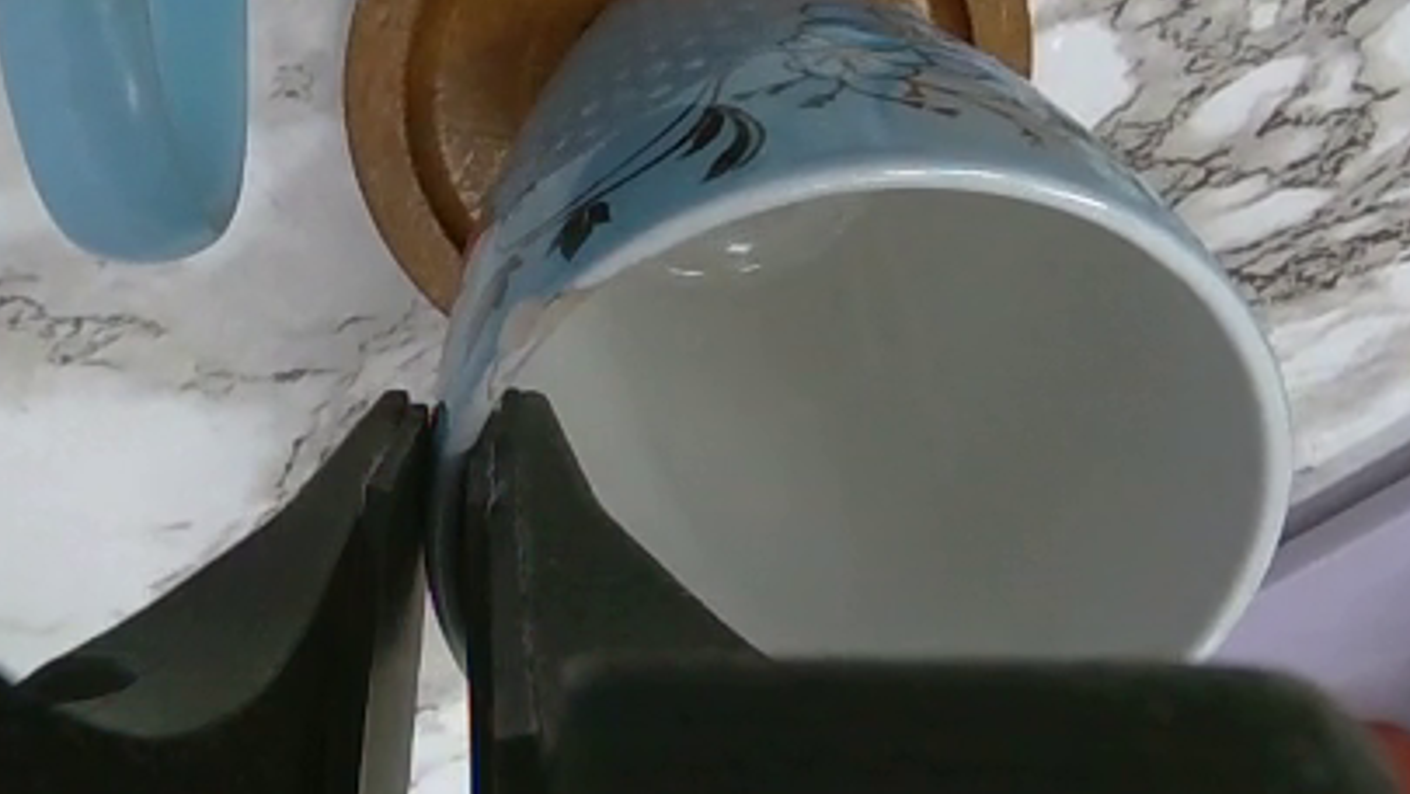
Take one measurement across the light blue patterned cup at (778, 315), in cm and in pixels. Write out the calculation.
Actual span: about 7.4 cm
Opposite edges: (458, 304), (1258, 332)
Apparent span = sqrt((1258 - 458)^2 + (332 - 304)^2) = 800 px
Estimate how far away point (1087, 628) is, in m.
0.148
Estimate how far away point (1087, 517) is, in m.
0.153
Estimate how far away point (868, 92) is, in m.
0.130
